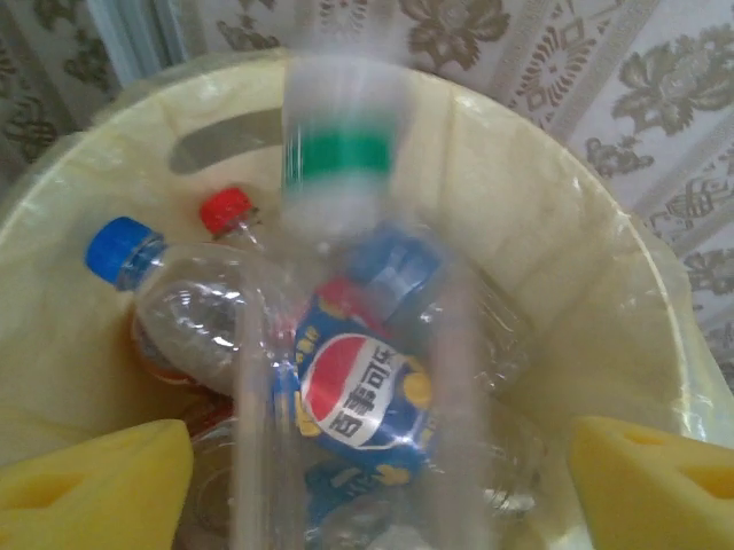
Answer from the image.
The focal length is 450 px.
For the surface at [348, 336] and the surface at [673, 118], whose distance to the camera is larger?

The surface at [673, 118]

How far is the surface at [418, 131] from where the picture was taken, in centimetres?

25.4 cm

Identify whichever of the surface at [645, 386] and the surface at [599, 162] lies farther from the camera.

The surface at [599, 162]

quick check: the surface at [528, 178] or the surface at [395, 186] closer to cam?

The surface at [528, 178]

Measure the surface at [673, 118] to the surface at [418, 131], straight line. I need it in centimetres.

17.1 cm

